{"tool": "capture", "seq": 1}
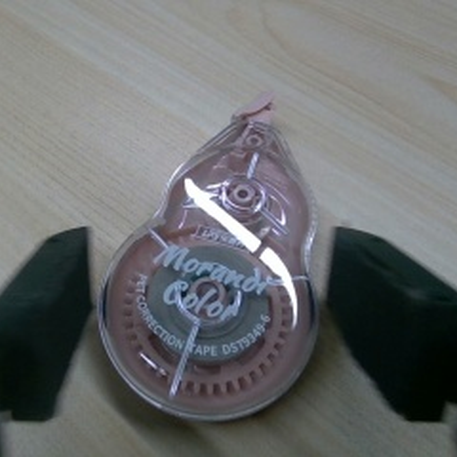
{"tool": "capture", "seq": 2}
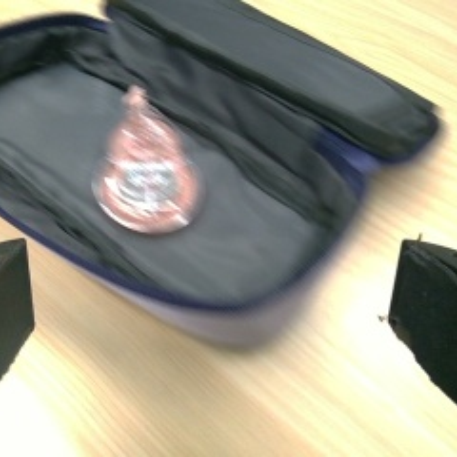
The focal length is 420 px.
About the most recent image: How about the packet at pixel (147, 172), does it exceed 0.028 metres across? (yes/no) yes
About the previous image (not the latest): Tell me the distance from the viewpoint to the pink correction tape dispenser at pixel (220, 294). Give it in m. 0.085
